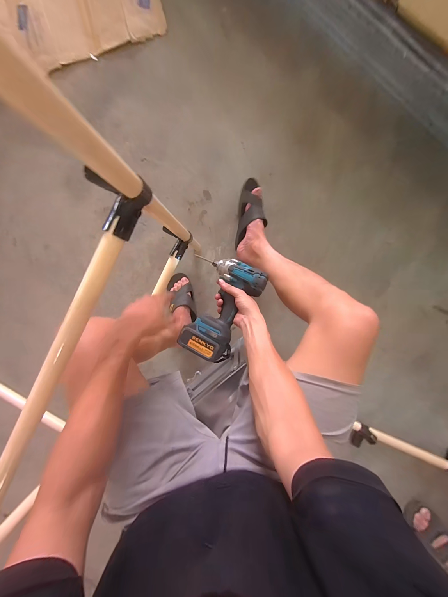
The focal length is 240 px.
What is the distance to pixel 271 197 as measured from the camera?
2.763 feet

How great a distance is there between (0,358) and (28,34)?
121.3 centimetres

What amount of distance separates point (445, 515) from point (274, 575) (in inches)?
46.10

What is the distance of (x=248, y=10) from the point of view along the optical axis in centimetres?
78.7

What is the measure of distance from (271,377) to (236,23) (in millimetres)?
1161

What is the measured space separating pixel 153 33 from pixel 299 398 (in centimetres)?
122.2

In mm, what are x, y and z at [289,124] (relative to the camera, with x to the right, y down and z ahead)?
(237, -628, 855)

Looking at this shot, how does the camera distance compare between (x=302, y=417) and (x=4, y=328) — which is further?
(x=4, y=328)

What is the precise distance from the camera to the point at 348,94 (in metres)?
0.785

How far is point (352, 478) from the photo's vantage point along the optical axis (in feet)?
0.866

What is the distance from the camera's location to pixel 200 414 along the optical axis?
56.5 centimetres

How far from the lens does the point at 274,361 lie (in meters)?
0.439

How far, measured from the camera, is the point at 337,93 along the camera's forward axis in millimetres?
799

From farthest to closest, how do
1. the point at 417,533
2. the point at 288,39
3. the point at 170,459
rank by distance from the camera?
1. the point at 417,533
2. the point at 288,39
3. the point at 170,459

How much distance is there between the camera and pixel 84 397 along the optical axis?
1.069 feet

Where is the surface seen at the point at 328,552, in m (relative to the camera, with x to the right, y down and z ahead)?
(0.089, 0.215, 0.201)

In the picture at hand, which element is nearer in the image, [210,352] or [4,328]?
[210,352]

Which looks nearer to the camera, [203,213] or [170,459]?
[170,459]

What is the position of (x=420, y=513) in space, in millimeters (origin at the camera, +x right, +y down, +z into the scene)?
(695, 760, 836)

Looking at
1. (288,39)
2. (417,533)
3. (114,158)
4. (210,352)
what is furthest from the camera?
(417,533)

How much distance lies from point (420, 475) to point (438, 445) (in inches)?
5.21

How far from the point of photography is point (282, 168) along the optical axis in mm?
823

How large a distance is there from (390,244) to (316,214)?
0.275 m
